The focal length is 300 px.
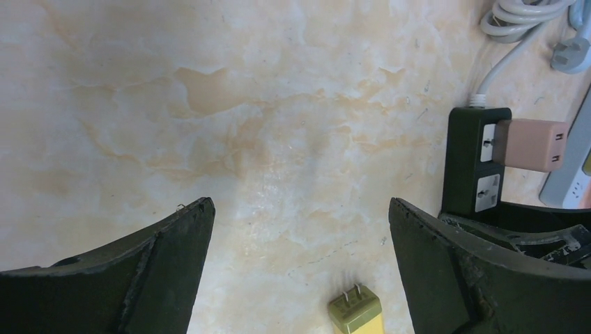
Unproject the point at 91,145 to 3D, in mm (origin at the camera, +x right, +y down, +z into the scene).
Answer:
(-114, -12, 162)

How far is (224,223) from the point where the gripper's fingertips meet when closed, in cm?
7.9

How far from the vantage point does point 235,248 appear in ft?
0.698

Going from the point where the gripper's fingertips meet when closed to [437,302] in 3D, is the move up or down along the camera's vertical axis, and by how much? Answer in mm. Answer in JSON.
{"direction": "down", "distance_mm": 25}

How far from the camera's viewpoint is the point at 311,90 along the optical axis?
214mm

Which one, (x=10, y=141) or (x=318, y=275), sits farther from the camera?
(x=318, y=275)

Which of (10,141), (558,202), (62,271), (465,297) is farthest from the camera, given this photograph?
(558,202)

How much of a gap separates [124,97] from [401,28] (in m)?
0.207

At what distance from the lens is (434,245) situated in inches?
3.91

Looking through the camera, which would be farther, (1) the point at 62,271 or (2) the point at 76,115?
(2) the point at 76,115

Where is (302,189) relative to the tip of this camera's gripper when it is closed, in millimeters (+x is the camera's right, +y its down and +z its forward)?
(2, -2, 79)

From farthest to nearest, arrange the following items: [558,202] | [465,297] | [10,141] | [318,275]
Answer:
[558,202] > [318,275] > [10,141] > [465,297]

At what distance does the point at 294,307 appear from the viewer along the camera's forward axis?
0.809 ft

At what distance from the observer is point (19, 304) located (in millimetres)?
49

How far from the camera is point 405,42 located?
0.244 m

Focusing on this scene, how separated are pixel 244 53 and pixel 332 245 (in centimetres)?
16.4

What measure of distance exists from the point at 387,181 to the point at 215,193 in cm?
15.0

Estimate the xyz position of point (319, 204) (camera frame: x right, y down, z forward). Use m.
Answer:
(0.015, 0.029, 0.237)

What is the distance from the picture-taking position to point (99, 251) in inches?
3.31

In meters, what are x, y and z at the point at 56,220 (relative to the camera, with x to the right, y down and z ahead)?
(-0.133, 0.029, 0.161)

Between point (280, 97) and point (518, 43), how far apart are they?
25.7cm

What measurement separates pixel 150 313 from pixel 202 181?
0.371 ft

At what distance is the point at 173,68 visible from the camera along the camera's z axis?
0.566 feet

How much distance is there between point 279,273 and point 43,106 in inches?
7.11

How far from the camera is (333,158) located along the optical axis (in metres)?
0.235

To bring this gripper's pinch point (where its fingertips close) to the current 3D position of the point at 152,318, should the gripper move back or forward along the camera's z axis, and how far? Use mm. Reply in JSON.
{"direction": "back", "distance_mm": 61}
